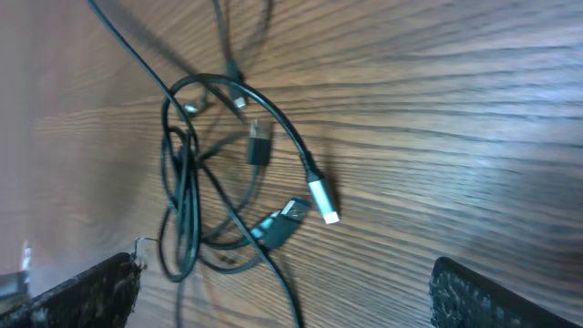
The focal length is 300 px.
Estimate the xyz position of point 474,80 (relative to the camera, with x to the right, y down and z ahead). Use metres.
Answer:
(0.079, -0.035, 0.125)

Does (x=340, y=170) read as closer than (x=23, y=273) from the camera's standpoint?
Yes

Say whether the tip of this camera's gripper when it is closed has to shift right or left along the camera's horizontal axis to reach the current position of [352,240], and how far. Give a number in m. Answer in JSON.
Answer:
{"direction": "right", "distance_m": 0.035}

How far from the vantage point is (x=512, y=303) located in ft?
0.214

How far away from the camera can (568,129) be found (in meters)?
0.106

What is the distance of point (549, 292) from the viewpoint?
4.27 inches

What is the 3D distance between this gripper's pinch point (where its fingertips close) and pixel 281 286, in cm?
10.2

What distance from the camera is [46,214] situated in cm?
62.3

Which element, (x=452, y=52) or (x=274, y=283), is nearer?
(x=452, y=52)

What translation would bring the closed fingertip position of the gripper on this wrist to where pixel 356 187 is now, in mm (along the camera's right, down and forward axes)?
(37, -21, 65)

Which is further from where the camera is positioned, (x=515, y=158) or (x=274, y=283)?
(x=274, y=283)

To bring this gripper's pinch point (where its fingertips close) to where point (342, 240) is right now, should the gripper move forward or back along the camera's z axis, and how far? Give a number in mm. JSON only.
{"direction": "forward", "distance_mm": 70}

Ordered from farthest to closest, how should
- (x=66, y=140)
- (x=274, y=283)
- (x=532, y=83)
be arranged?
(x=66, y=140), (x=274, y=283), (x=532, y=83)

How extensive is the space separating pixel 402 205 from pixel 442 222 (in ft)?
0.062

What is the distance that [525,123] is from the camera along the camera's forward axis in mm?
114

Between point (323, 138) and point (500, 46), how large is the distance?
9.2 cm

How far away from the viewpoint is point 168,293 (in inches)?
11.29

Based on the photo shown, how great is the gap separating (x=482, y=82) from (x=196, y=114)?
0.695ft

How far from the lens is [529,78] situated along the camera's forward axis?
113mm

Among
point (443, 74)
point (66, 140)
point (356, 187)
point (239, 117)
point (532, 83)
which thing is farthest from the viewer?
point (66, 140)

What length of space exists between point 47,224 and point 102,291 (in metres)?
0.717

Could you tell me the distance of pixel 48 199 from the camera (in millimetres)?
613

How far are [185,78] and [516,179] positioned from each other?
0.819 feet

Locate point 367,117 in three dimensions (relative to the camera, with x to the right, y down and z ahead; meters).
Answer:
(0.041, -0.023, 0.156)

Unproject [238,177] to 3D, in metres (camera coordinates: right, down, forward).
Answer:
(-0.038, 0.011, 0.222)

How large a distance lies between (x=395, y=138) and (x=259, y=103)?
0.331ft

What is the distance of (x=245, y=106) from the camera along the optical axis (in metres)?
0.218
